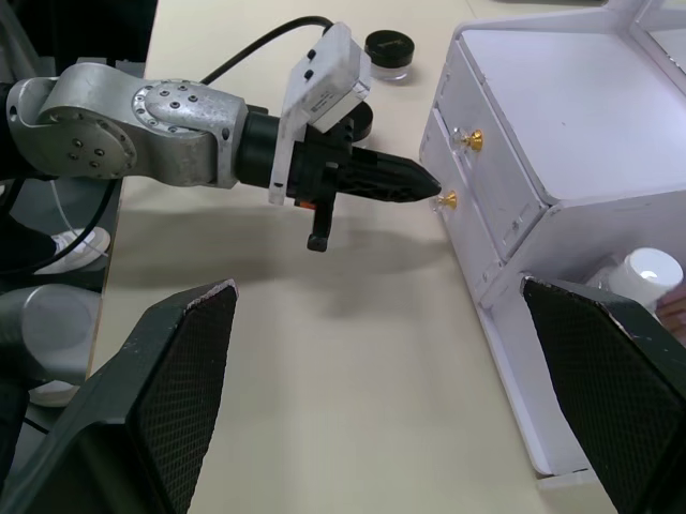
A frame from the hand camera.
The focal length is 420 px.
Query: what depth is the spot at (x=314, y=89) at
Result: Around 20.5 centimetres.
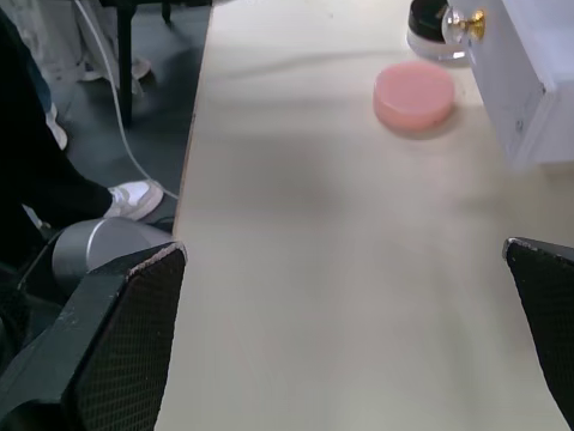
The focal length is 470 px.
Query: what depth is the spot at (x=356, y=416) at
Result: Around 21.1 centimetres.
